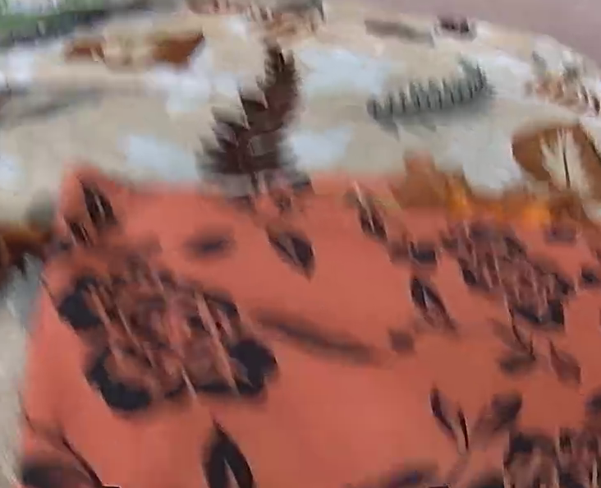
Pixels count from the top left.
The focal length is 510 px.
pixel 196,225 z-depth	22.1 cm
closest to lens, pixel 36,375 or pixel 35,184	pixel 36,375
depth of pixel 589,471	15.7 cm
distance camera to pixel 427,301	21.4 cm
